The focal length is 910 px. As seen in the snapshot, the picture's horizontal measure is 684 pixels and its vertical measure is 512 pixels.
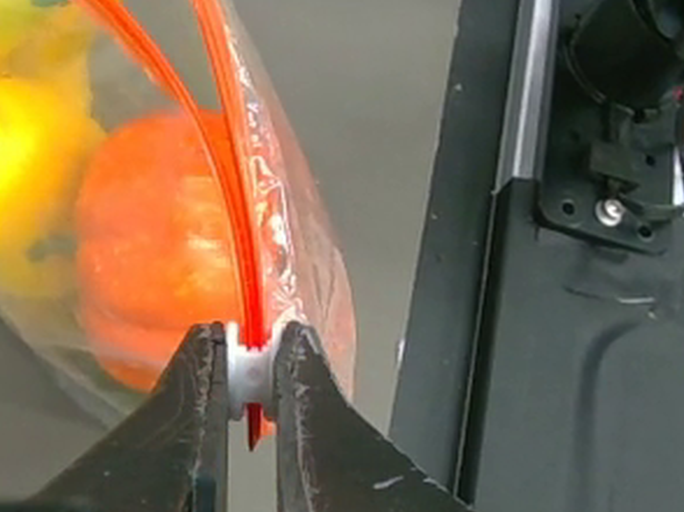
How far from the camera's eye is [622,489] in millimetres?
413

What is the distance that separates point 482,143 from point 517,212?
0.149 ft

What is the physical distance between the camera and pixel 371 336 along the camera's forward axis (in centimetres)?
40.4

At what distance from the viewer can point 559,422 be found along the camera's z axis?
41.6cm

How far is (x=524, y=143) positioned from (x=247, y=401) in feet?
1.149

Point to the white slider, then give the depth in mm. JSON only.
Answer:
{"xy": [250, 368], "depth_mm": 135}

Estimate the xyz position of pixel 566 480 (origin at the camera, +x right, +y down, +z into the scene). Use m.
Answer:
(0.096, 0.097, 0.407)

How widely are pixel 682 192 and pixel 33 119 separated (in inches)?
14.50

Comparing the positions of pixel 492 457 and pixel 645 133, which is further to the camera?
pixel 645 133

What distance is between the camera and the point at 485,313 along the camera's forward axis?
43.4 cm

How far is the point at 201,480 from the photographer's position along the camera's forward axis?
0.281 feet

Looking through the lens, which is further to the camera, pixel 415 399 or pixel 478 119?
pixel 478 119

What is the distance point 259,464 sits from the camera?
373mm

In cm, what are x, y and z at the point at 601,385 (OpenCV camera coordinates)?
(11.6, 5.8, 42.7)

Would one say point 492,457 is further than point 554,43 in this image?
No

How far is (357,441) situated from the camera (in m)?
0.097

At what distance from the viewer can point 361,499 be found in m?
0.082

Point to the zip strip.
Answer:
(210, 26)

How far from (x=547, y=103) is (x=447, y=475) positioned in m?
0.190
